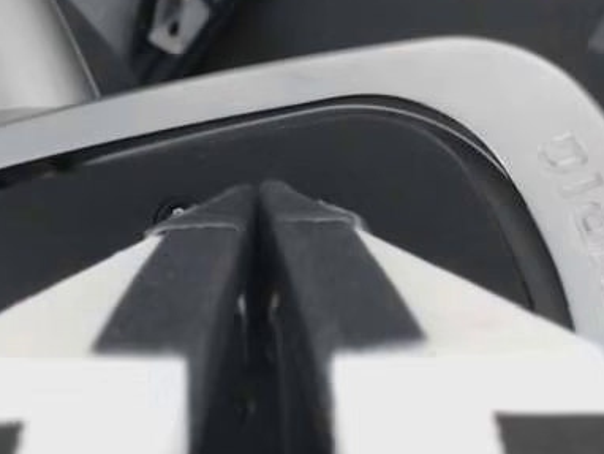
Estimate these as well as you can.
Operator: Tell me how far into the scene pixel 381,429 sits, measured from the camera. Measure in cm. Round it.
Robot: 6
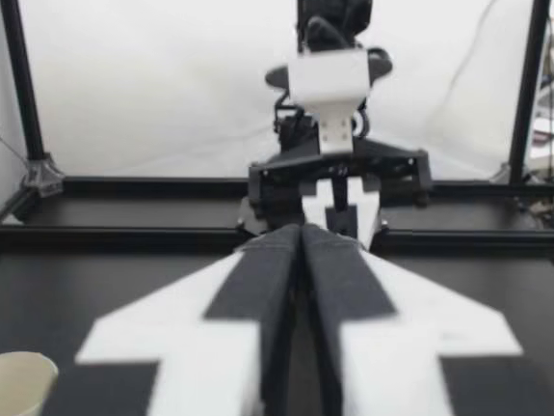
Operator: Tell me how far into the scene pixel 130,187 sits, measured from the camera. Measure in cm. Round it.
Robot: 86
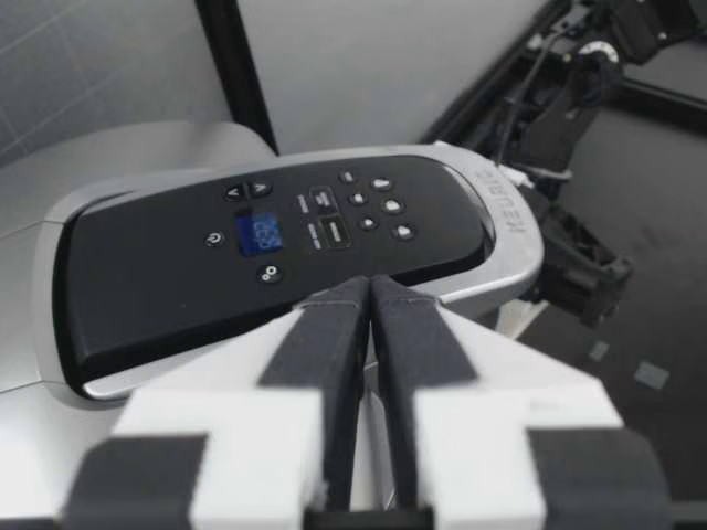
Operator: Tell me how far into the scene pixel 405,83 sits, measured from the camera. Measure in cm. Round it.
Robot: 68
